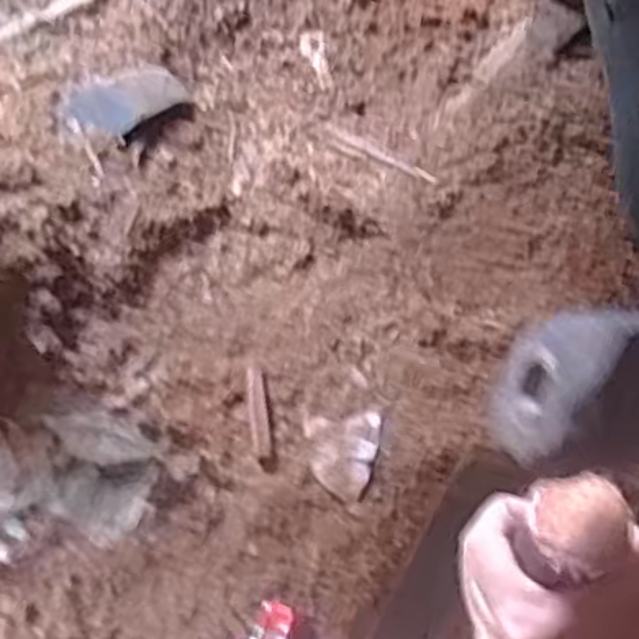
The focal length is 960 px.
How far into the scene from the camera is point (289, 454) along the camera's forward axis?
2.036 feet

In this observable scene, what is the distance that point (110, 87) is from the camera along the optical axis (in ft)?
2.259

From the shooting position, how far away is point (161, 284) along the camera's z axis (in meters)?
0.660

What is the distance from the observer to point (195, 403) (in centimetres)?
63.7

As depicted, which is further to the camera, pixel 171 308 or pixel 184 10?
pixel 184 10

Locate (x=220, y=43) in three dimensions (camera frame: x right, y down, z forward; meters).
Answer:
(-0.074, -0.210, 0.744)

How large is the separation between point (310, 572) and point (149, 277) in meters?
0.223

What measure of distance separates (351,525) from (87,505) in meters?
0.166

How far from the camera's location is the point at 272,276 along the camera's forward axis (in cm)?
66.7

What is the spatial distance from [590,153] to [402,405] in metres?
0.223

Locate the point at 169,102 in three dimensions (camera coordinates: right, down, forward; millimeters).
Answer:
(-104, -152, 689)

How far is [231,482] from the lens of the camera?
0.615 m

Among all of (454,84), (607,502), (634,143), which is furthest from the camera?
(454,84)

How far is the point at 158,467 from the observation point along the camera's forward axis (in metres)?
0.621

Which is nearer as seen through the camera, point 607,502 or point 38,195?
point 607,502

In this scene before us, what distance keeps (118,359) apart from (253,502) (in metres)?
0.132

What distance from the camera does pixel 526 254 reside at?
0.658m

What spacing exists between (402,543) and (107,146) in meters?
0.329

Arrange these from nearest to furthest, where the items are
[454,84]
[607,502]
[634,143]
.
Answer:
[607,502]
[634,143]
[454,84]

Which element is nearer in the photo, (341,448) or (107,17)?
(341,448)

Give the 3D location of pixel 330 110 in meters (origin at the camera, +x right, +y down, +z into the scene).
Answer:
(0.009, -0.155, 0.714)

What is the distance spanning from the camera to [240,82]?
0.729 m

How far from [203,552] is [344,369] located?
0.482 feet
